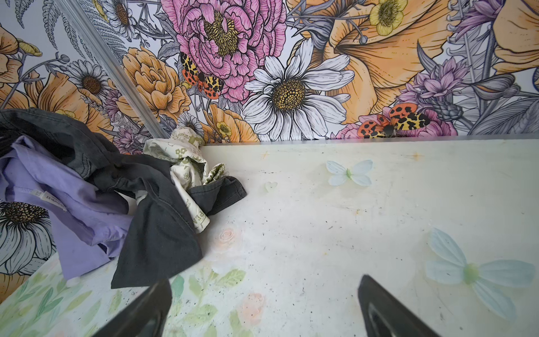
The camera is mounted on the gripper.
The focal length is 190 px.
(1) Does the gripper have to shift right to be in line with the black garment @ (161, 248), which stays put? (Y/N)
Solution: N
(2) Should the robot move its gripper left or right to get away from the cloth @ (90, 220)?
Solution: Right
